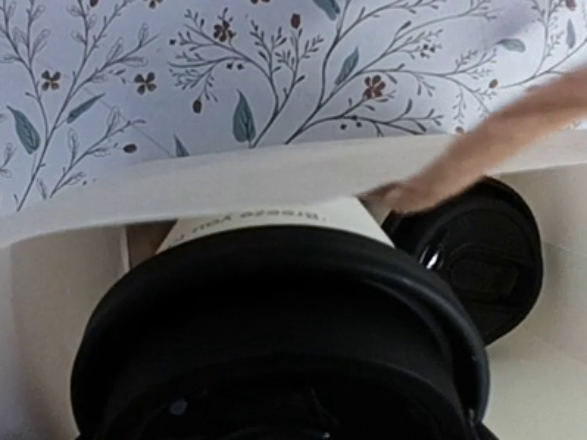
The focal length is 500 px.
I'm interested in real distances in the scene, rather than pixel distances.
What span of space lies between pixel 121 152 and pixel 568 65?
335 millimetres

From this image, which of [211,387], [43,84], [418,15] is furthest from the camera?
[418,15]

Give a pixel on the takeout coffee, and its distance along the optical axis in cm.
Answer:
(280,355), 7.2 cm

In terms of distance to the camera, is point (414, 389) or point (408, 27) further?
point (408, 27)

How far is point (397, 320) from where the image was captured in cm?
8.4

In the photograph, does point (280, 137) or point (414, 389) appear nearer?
point (414, 389)

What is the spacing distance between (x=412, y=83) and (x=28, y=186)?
262mm

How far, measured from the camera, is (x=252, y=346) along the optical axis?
73 mm

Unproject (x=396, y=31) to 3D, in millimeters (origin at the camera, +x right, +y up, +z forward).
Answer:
(69, 125, 314)

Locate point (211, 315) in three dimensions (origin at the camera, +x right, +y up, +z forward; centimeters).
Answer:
(-1.3, -1.6, 8.0)

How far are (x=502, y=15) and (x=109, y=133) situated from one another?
0.939 ft

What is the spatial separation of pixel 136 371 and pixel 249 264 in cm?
2.6

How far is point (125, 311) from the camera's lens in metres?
0.084

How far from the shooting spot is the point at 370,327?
79 millimetres

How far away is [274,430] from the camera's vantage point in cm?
7.7

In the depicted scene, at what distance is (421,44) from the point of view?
0.318 m

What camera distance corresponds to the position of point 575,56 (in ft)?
1.116

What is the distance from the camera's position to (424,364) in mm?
78
